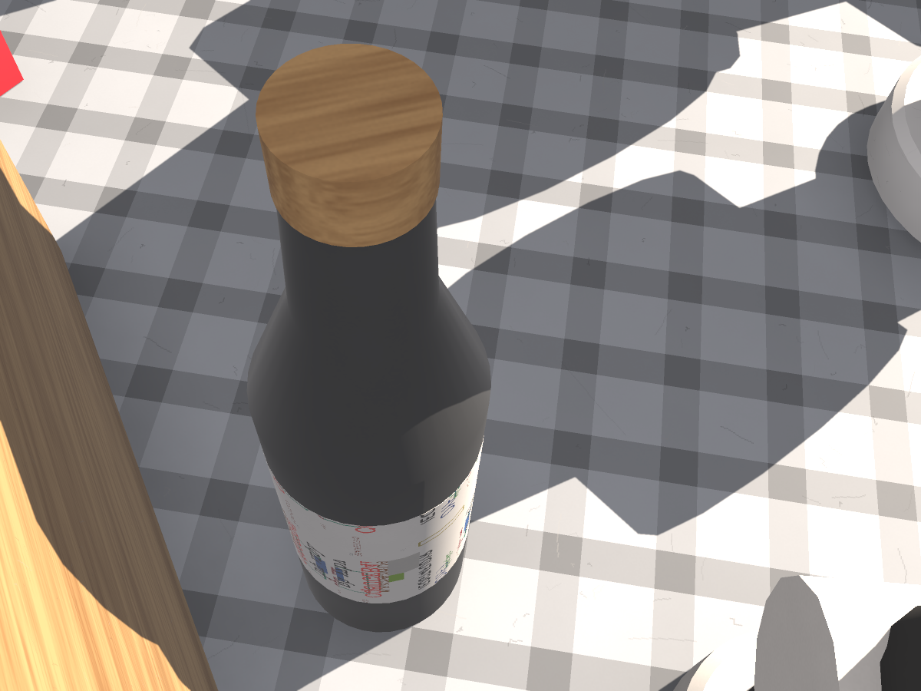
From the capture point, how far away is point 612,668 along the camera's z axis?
1.098 ft

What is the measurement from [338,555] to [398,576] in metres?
0.024

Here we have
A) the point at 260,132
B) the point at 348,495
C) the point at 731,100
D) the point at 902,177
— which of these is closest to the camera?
the point at 260,132

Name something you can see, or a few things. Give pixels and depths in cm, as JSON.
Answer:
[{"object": "bottle", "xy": [365, 340], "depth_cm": 18.5}]

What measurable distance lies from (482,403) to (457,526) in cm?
6.2

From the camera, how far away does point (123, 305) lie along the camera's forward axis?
0.399m

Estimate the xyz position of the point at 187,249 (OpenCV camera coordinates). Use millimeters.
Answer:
(-120, -42, 415)

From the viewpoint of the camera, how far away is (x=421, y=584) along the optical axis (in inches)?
11.67

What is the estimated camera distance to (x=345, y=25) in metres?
0.489

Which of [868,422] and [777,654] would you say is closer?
[777,654]

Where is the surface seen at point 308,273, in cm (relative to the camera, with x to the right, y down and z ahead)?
(-2.8, -1.3, 17.1)

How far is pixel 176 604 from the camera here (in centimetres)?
30.8

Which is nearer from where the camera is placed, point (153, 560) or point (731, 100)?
point (153, 560)

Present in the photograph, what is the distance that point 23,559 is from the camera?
14.3 centimetres

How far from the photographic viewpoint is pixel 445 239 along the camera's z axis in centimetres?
42.5

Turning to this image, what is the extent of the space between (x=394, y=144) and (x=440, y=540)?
0.149 m

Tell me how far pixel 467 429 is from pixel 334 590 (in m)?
0.106

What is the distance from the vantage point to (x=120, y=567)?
0.227 metres
